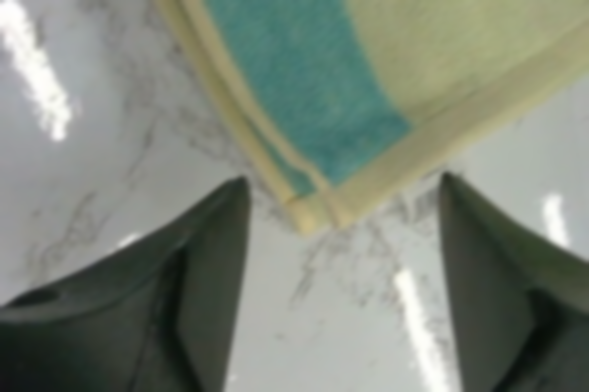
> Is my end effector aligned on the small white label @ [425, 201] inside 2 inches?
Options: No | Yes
No
